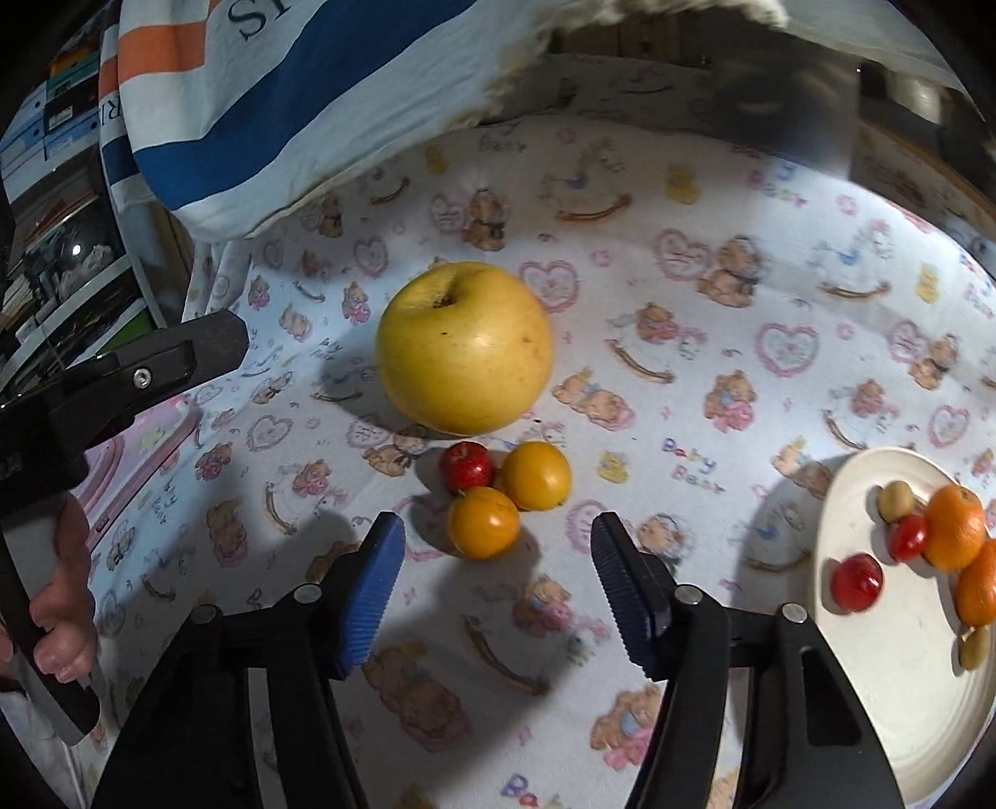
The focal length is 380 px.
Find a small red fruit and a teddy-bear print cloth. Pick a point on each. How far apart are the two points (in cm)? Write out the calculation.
Small red fruit: at (467, 467), depth ~ 15.9 cm
Teddy-bear print cloth: at (716, 349), depth ~ 17.1 cm
Gap across the image ~ 13.7 cm
Depth gap = 17.1 - 15.9 = 1.2 cm
Total distance = sqrt(gap across the image**2 + depth gap**2) = sqrt(13.7**2 + 1.2**2) = 13.8 cm
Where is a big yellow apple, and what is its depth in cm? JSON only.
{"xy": [465, 348], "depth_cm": 14.7}
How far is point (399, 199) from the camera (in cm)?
20.4
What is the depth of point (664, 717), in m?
0.042
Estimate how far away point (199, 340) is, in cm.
8.0
